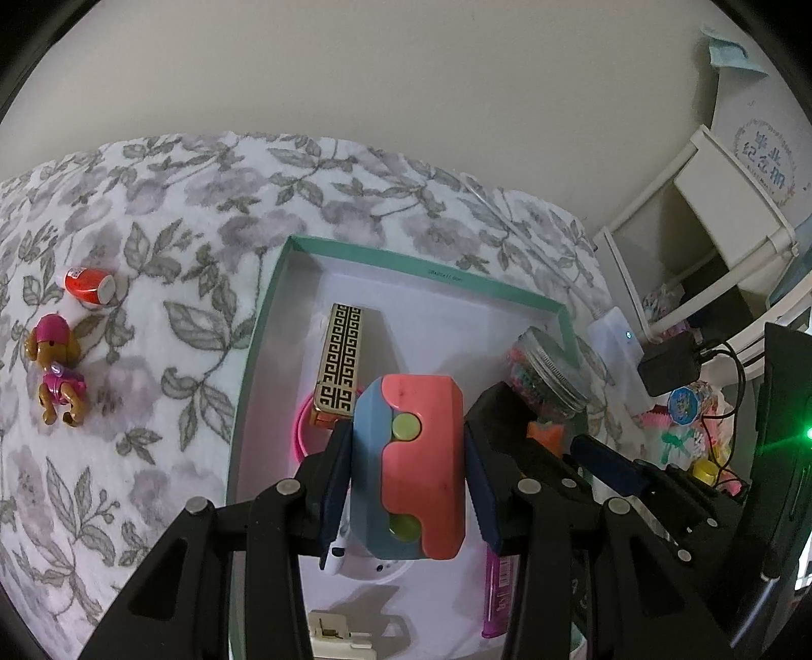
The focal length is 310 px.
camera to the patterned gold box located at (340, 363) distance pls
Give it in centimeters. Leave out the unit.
15.9
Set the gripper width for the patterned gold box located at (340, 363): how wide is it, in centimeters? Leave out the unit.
2.0
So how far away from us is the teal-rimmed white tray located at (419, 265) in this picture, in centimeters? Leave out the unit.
21.5
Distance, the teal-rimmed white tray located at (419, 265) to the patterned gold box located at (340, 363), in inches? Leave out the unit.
3.8
